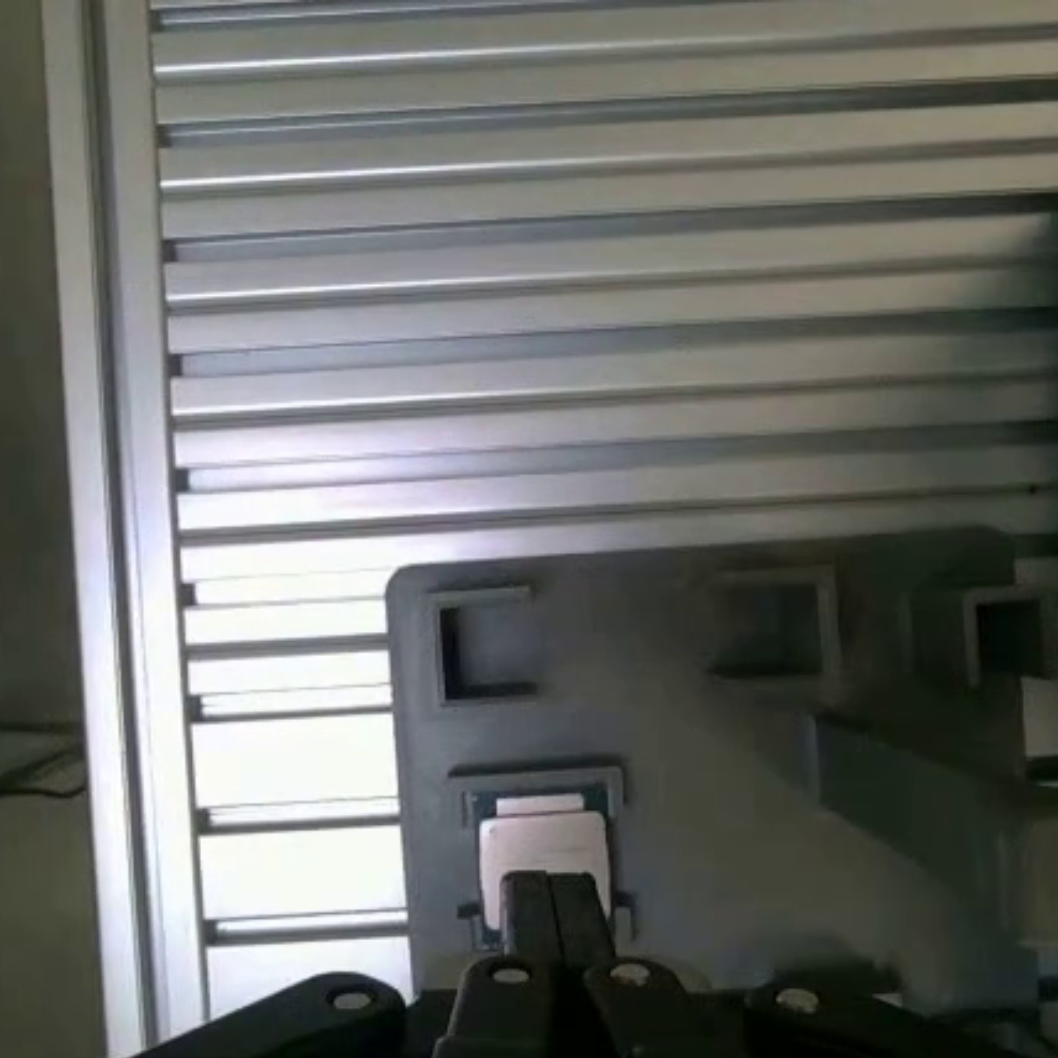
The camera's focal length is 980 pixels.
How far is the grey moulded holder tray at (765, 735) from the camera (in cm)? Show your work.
Actual span: about 21.4 cm
Edges: (400, 804), (1022, 763)
Apparent span = sqrt((1022 - 400)^2 + (804 - 763)^2) = 623 px
Distance = focal length * actual span / apparent span = 980 * 21.4 / 623 = 33.7 cm
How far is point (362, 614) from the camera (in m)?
0.334
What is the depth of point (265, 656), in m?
0.335
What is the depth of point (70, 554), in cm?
114.2
